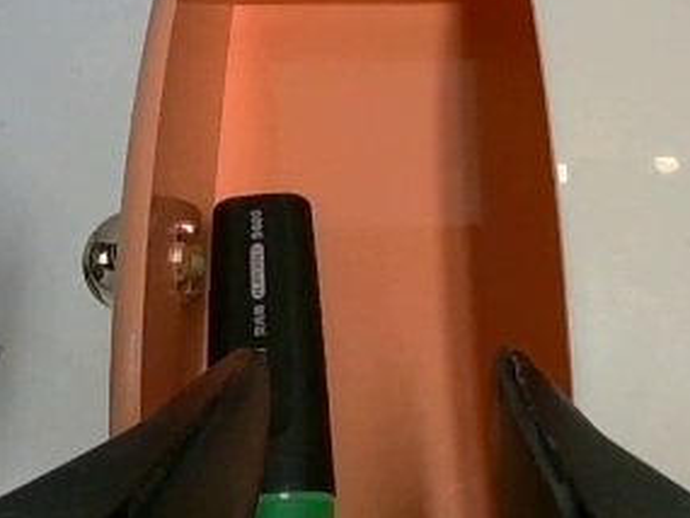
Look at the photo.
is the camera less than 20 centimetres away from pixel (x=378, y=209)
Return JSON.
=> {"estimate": false}
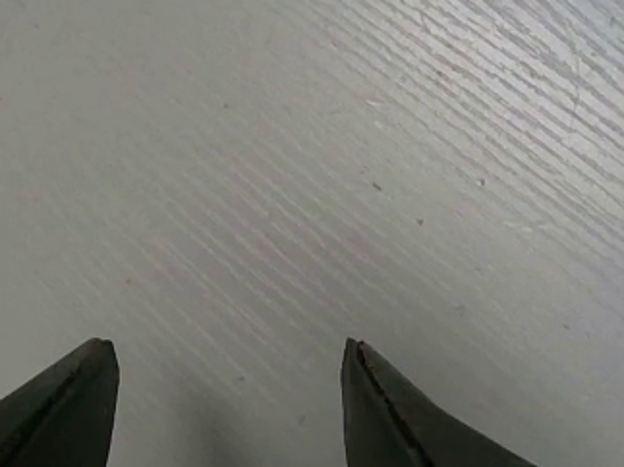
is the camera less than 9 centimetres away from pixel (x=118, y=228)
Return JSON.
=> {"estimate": false}
